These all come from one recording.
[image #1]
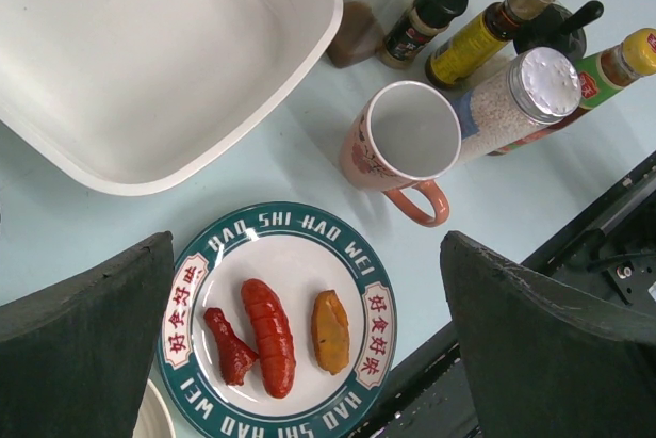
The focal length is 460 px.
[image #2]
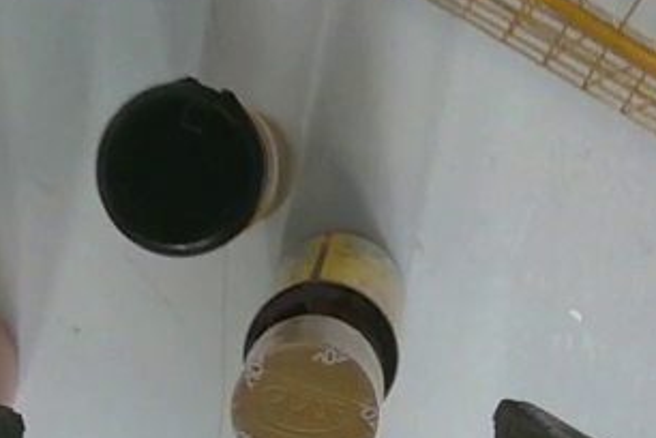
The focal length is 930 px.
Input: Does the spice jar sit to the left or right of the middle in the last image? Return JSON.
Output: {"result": "left"}
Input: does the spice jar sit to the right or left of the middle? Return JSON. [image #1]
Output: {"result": "right"}
